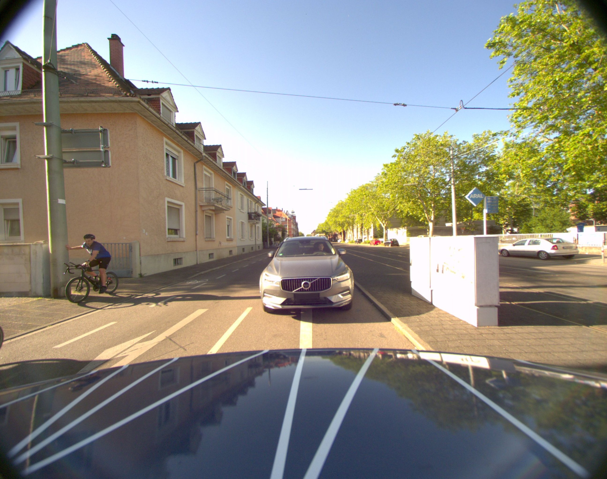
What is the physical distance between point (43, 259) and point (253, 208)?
2401 cm

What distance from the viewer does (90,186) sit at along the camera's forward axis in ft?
30.2

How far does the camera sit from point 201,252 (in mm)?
14614

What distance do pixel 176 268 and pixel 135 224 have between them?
3.39 meters

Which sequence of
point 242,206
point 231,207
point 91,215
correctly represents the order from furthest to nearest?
point 242,206 > point 231,207 > point 91,215

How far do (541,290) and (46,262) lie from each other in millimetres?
13630

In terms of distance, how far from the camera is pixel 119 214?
30.3ft

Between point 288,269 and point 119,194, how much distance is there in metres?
9.36

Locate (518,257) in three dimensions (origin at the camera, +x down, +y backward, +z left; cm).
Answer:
(120, -1603, -1610)

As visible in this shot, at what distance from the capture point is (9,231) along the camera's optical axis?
961 centimetres

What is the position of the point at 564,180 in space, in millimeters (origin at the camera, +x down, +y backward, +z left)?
(-4458, -15465, -18870)

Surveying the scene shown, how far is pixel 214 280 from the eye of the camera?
31.6ft

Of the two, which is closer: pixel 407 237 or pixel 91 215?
pixel 91 215

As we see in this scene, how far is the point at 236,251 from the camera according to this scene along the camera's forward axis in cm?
2193

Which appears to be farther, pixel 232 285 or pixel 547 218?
pixel 547 218

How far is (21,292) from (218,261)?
10979mm

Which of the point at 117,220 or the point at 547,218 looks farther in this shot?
the point at 547,218

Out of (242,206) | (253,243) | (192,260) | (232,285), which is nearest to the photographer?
(232,285)

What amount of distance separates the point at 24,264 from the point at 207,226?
10421mm

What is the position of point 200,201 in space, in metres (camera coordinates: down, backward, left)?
(-2.77, -14.65, 7.14)

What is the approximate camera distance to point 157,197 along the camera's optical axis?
1049cm

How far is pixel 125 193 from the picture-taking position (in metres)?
9.21

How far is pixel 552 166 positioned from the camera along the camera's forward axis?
12.6 meters
